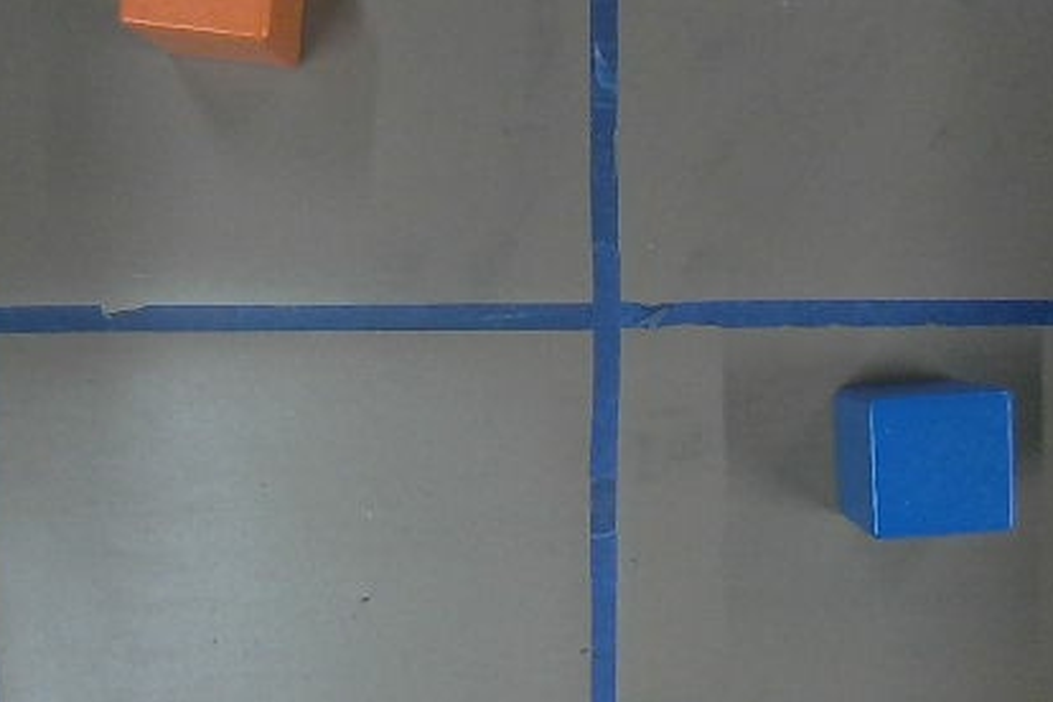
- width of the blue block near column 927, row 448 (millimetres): 61
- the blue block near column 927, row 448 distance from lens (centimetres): 40
